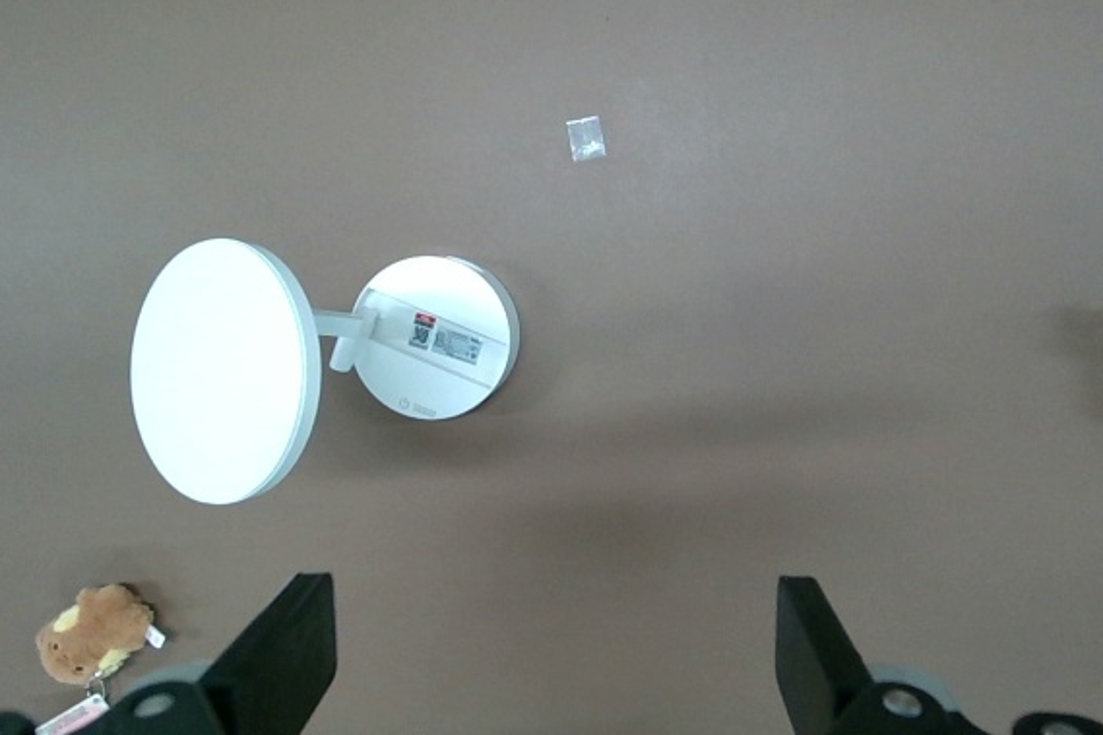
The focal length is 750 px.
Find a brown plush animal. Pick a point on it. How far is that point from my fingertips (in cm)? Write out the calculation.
Where the fingertips would meet: pixel (557, 593), depth ≈ 16.4 cm
Brown plush animal: pixel (92, 639), depth ≈ 56.6 cm
Ahead = object depth - fingertip depth = 56.6 - 16.4 = 40.2 cm
Right of the fingertips ≈ -38.0 cm
Down from the fingertips ≈ 18.9 cm
Total distance = √(ahead² + right² + down²) = √(40.2² + (-38.0)² + 18.9²) = 58.5 cm
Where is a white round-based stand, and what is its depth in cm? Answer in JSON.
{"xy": [225, 363], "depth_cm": 32.8}
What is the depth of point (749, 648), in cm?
56.6
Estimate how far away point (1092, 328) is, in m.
0.534
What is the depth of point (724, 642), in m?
0.567
